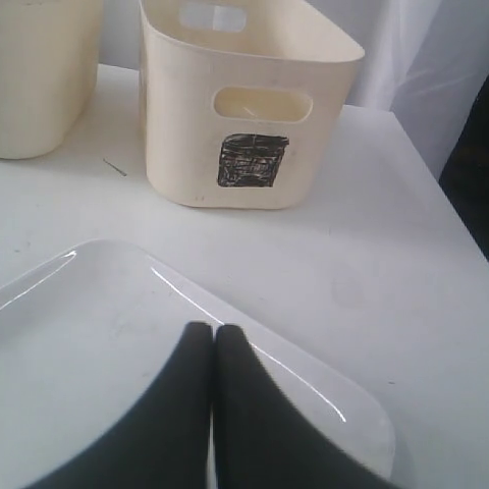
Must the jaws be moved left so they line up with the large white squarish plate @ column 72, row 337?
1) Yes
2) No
1) Yes
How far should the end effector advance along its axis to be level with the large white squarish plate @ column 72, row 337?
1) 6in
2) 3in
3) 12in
1) 6in
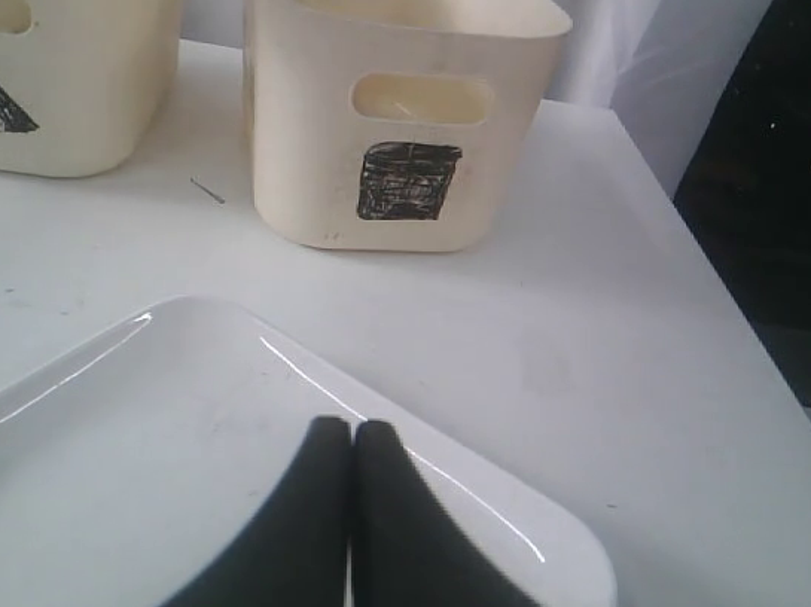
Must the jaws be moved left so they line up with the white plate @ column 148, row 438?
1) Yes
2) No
1) Yes
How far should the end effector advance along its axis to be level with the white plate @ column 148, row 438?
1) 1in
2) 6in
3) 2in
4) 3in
2) 6in
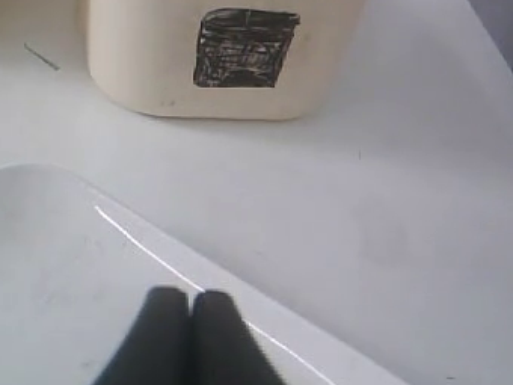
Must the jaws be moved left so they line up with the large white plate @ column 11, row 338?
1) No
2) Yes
2) Yes
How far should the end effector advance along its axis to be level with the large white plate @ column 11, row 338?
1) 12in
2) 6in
2) 6in
